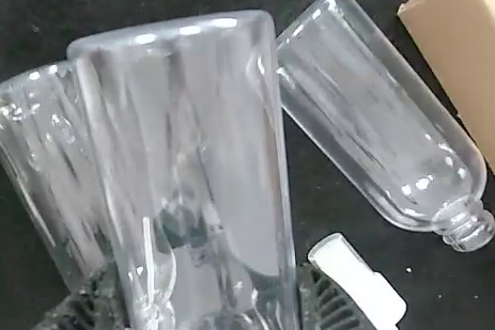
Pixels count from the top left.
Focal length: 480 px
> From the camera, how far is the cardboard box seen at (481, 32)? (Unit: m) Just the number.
0.160
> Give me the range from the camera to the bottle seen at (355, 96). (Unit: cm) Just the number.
17.6
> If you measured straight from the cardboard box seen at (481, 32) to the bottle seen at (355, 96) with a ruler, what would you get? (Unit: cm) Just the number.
4.3
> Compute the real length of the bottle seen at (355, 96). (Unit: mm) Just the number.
115
